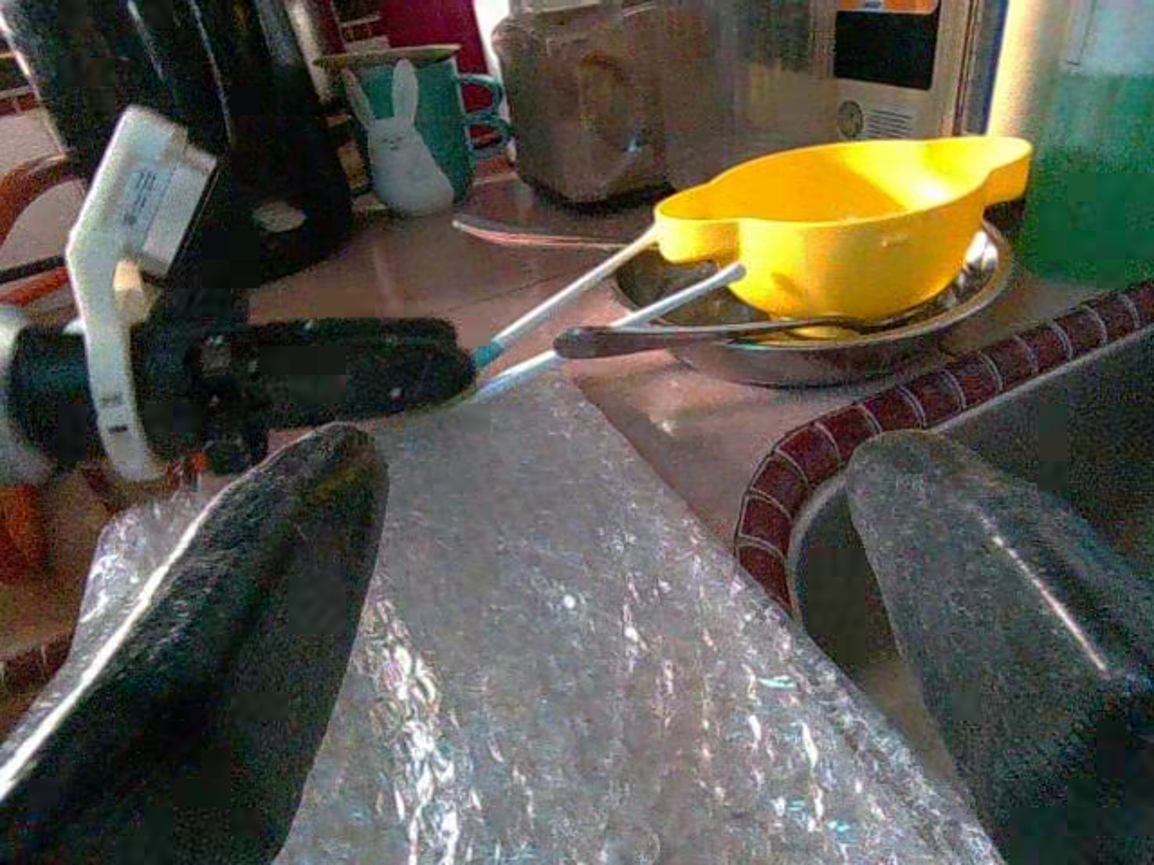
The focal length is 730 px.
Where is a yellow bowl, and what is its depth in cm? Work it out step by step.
Location: (859, 229)
Opposite edges: (659, 238), (980, 225)
Size in pixels = sqrt((980 - 659)**2 + (238 - 225)**2) = 321 px
Actual size ~ 11.7 cm
Distance from the camera = focal length * actual size / size in pixels = 730 * 11.7 / 321 = 26.6 cm
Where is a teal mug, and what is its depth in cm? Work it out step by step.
Location: (442, 121)
Opposite edges: (387, 51), (490, 156)
Size in pixels = sqrt((490 - 387)**2 + (156 - 51)**2) = 147 px
Actual size ~ 9.8 cm
Distance from the camera = focal length * actual size / size in pixels = 730 * 9.8 / 147 = 48.7 cm
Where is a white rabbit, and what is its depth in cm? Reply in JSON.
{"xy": [410, 181], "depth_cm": 50.5}
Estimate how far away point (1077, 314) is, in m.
0.289
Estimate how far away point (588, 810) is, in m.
0.140
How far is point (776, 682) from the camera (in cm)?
15.5
